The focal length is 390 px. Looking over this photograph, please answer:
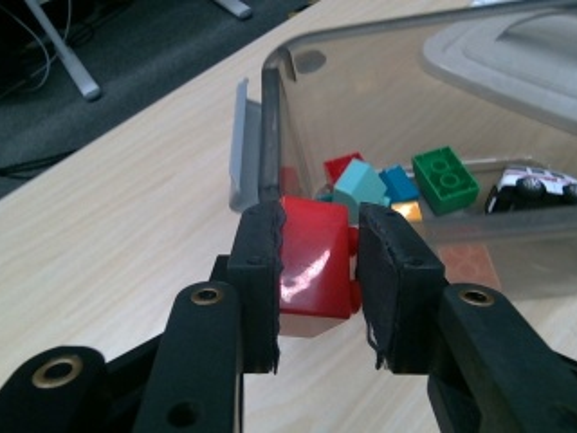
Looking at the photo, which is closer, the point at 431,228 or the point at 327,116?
the point at 431,228

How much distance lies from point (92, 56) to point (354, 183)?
1.87 metres

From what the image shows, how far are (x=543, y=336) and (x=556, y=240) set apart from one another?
4.19 inches

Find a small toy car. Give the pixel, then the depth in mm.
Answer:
[540, 186], 261 mm

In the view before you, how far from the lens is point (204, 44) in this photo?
1669 millimetres

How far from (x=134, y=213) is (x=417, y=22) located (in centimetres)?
27.9

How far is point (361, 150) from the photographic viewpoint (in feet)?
1.11

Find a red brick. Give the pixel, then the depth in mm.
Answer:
[314,264], 109 mm

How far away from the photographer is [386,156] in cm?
34.7

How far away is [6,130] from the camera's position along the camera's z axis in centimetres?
151.7

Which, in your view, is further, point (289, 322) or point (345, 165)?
point (345, 165)

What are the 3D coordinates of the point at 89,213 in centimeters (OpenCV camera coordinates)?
(-18.9, -0.3, 37.0)

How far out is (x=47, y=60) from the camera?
5.661ft

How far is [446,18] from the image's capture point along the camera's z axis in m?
0.25

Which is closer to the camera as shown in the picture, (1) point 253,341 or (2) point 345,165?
(1) point 253,341

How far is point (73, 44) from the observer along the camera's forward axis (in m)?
1.81

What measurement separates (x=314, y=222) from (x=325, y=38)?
18.0 cm

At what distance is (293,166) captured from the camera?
242mm

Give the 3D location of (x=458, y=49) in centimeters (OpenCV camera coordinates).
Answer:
(12.0, -11.7, 27.4)
